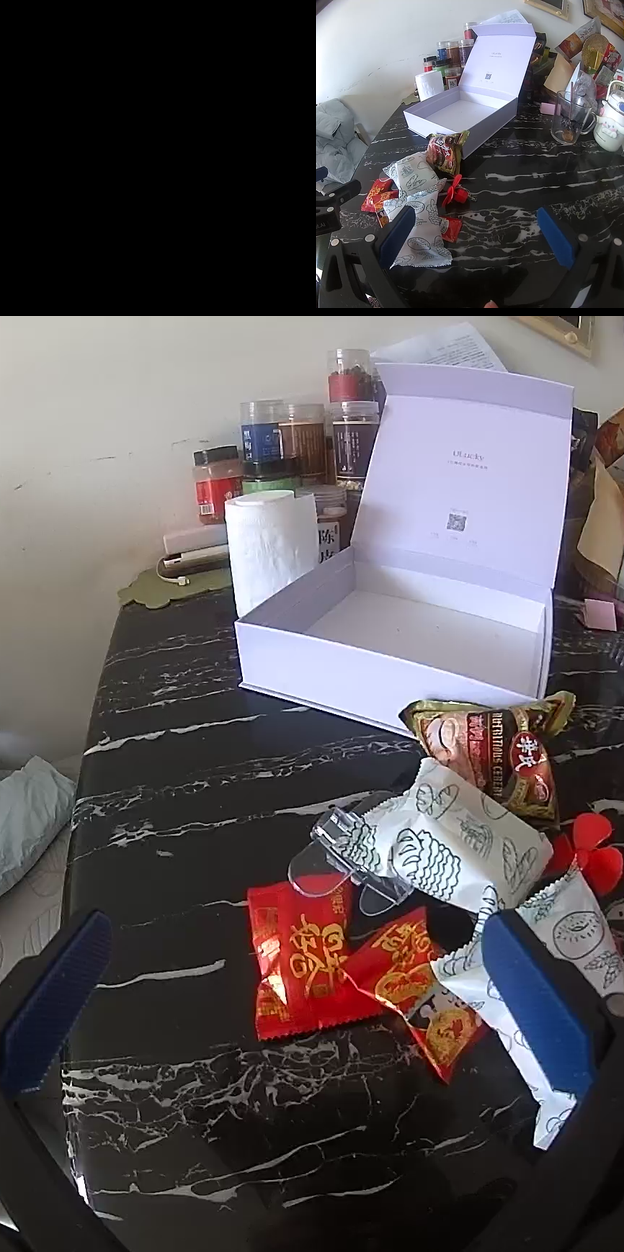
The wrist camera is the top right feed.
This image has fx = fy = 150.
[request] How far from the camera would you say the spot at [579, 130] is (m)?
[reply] 0.255 m.
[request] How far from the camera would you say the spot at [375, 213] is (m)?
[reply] 0.208 m.
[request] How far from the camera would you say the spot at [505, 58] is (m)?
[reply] 0.370 m.
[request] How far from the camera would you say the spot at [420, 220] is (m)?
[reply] 0.153 m.
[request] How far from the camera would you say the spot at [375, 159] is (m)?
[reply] 0.319 m.
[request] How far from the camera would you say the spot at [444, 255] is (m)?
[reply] 0.137 m.
